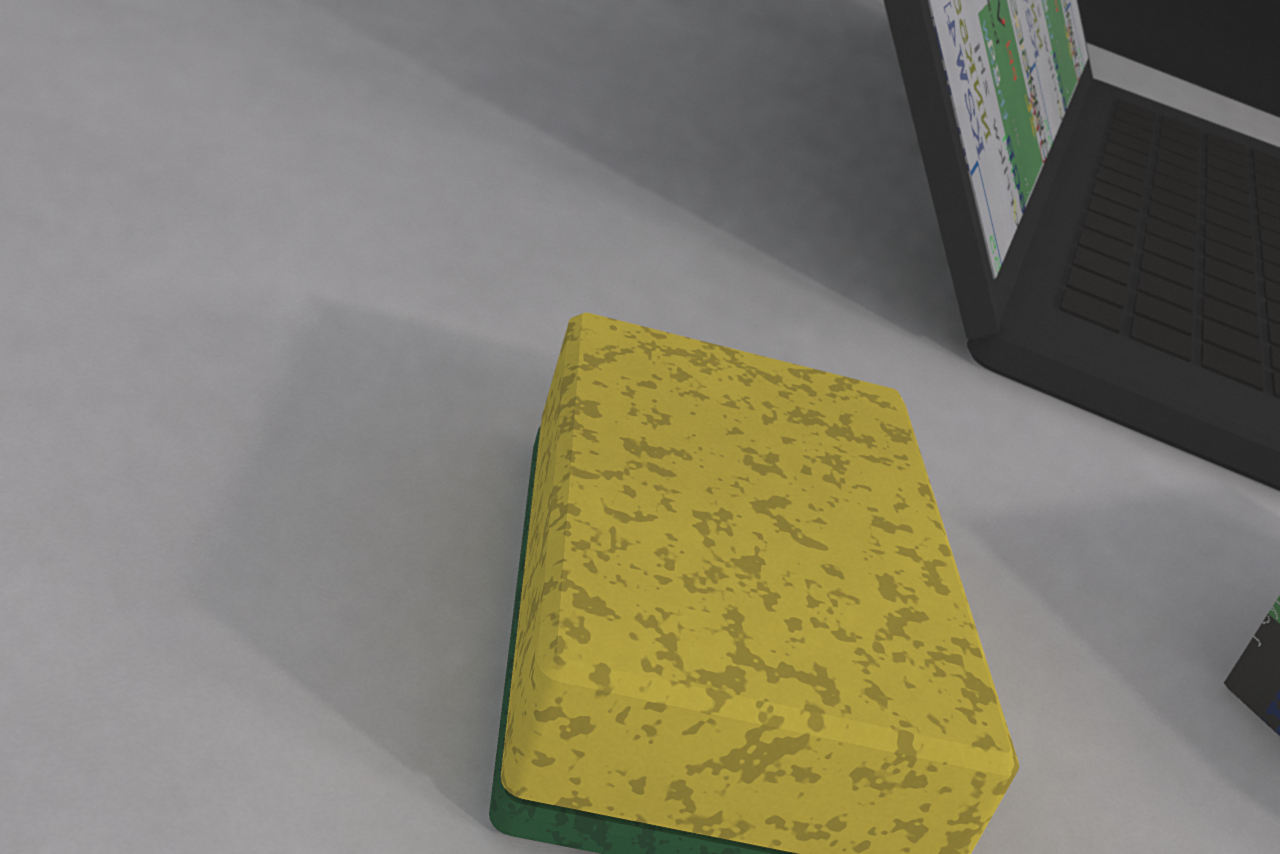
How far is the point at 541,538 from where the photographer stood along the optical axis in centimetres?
20.8

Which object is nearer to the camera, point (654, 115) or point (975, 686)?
point (975, 686)

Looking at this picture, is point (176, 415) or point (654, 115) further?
point (654, 115)

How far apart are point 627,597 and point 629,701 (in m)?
0.017

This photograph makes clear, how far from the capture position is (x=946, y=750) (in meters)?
0.181

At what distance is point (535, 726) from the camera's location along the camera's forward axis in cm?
17.8

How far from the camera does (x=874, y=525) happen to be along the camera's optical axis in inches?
8.67

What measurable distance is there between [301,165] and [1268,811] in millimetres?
252

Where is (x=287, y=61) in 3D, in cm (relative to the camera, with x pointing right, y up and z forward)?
(-10.0, 10.3, 40.5)

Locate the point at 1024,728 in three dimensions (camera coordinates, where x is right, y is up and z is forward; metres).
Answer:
(0.064, -0.050, 0.238)

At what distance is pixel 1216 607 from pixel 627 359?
0.136 metres

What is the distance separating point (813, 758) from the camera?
18.0 centimetres

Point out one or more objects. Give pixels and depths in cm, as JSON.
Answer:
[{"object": "sponge", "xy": [738, 617], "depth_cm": 19.1}]

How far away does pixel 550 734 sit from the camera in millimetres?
178

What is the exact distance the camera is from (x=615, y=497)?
8.16 inches

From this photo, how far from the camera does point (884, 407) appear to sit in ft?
0.838

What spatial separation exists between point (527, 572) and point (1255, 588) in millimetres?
169

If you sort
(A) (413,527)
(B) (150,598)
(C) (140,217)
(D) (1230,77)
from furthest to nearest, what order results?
(D) (1230,77) → (C) (140,217) → (A) (413,527) → (B) (150,598)
